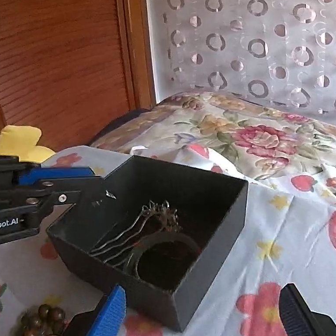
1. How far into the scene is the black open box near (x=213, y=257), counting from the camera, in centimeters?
18.7
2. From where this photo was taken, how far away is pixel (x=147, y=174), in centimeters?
28.2
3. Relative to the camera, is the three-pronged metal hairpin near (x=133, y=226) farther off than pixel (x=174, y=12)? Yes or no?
no
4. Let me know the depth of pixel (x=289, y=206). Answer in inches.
10.7
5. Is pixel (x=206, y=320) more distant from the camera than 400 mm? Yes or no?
no
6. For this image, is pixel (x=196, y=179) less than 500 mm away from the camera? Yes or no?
yes
